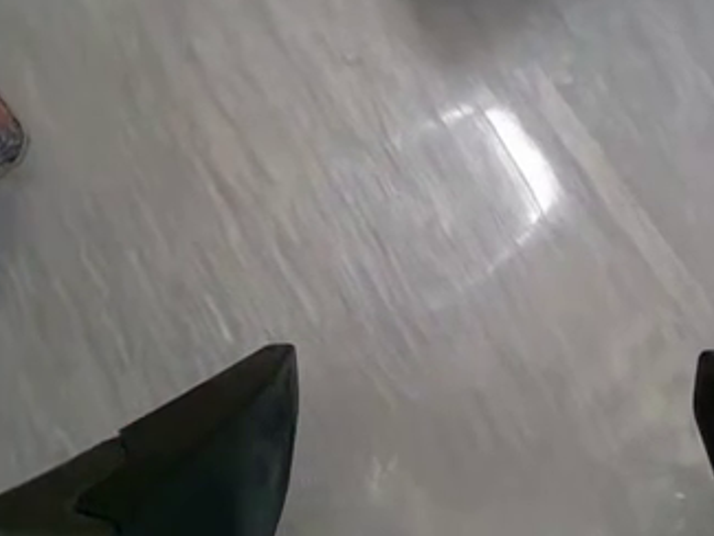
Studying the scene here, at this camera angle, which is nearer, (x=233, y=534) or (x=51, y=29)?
(x=233, y=534)

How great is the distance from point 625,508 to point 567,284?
3.06 inches

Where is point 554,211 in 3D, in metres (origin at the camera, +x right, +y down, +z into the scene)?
(0.070, -0.020, 0.244)

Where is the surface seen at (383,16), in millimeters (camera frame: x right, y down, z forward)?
(10, -92, 257)

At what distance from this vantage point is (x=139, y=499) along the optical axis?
0.064 meters

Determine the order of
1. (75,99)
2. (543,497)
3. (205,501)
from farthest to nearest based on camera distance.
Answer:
(75,99) > (543,497) > (205,501)

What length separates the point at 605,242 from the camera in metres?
0.242

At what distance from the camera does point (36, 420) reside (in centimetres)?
24.8

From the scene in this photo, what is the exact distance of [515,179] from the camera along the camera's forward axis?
247mm

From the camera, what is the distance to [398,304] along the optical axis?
0.802 feet

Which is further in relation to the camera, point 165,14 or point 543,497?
point 165,14

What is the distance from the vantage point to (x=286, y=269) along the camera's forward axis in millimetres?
248

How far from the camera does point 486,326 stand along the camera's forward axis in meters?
0.241

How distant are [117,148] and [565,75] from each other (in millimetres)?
162

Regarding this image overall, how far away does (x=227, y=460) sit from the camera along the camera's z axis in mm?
80

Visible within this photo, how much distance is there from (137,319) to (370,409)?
0.279ft

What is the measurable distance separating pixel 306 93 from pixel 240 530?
0.635 ft

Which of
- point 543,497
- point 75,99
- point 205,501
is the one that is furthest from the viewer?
point 75,99

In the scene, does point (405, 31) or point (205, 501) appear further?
point (405, 31)

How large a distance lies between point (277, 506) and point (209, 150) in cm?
17.8

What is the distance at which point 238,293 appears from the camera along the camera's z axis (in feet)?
0.815

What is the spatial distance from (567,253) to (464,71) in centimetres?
7.5

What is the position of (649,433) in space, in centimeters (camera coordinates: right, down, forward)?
(10.0, 5.7, 23.3)
